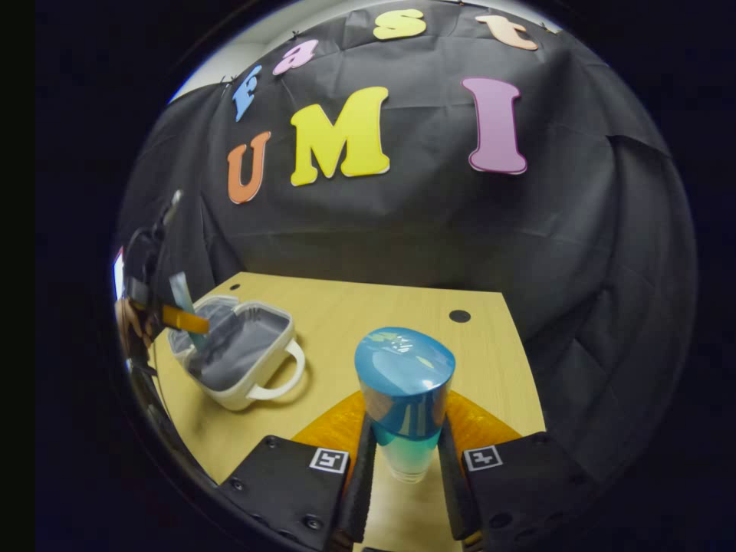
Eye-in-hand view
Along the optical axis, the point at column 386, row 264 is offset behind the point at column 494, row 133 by 26 centimeters.
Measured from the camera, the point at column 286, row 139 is 69 centimeters away.
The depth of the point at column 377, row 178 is 64 centimeters.
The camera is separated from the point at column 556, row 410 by 74 centimeters.
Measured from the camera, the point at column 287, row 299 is 73 centimeters away.
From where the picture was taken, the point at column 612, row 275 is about 55 centimeters away.
